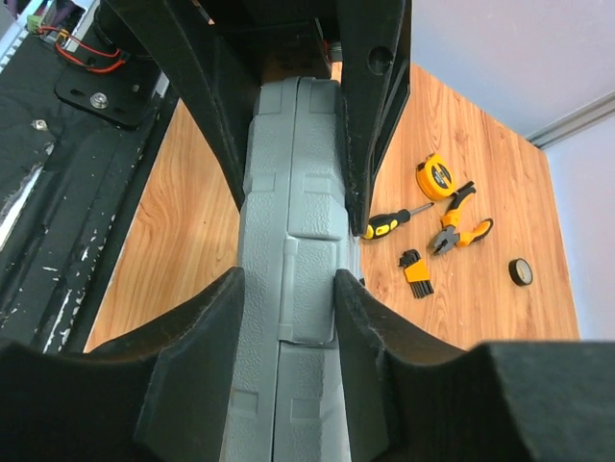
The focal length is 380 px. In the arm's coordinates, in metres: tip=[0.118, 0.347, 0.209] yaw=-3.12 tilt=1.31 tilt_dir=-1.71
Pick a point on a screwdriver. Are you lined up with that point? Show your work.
Screwdriver: at (381, 225)
Where the gripper would land, going straight down: (288, 277)
Error right in the image ≈ 0.213 m
Error up in the image ≈ 0.131 m
Image right, in the arm's axes = (cos(yaw), sin(yaw)) = (cos(-3.12), sin(-3.12)) = (-1.000, -0.022)
Image up, in the arm's axes = (-sin(yaw), cos(yaw)) = (0.022, -1.000)
Move = error right × image right + error up × image up = 0.213 × (-1.000, -0.022) + 0.131 × (0.022, -1.000) = (-0.210, -0.136) m
Target = tip + move = (0.118, 0.347) + (-0.210, -0.136) = (-0.092, 0.211) m
Distance to move = √((-0.210)² + (-0.136)²) = 0.250 m
Lined up (within 0.02 m)? 0.250 ≥ 0.02, so no
